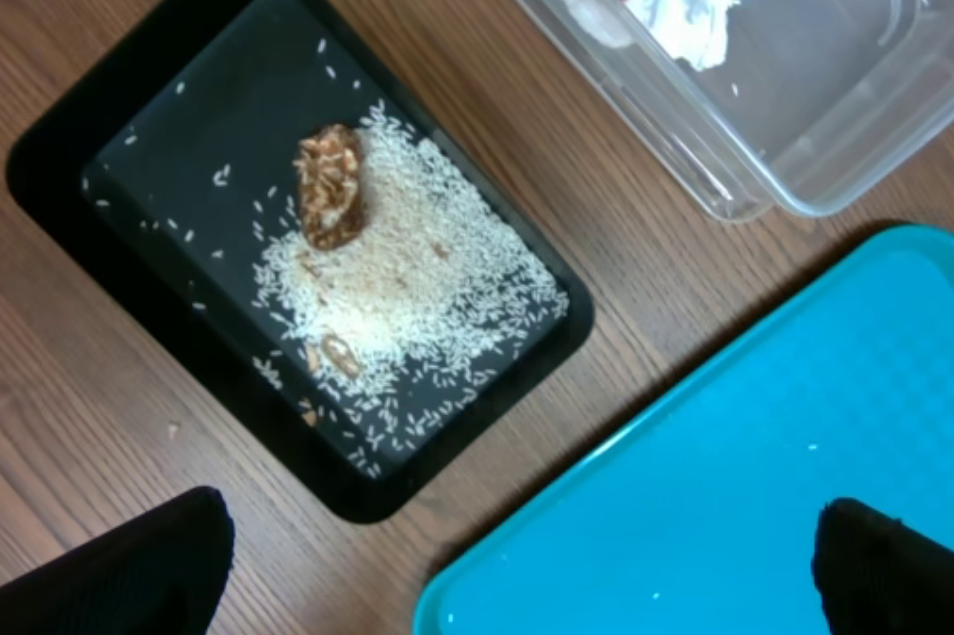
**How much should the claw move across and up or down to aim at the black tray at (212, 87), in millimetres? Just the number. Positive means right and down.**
(-177, -32)

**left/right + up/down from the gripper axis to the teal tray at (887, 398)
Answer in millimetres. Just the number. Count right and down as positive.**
(224, 147)

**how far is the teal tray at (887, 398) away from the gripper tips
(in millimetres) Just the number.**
364

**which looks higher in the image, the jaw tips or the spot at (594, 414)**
the spot at (594, 414)

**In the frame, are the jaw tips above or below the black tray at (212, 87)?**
below

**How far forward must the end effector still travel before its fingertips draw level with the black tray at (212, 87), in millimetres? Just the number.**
288

